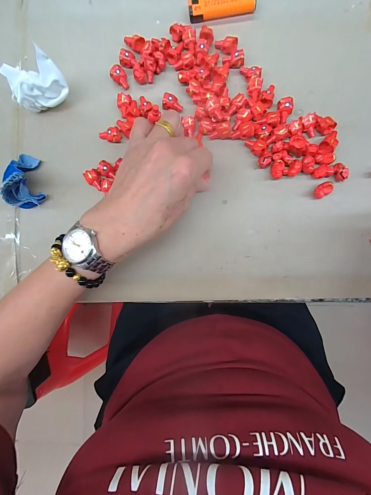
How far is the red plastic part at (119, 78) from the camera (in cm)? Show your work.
Edges: (110, 68), (129, 88)
True span ≈ 3.3 cm
Span in pixels = √((129 − 110)² + (88 − 68)²) = 28 px
Focal length ≈ 230 px
Distance from the camera = focal length × true span ÷ span in pixels = 230 × 3.3 ÷ 28 = 27.1 cm
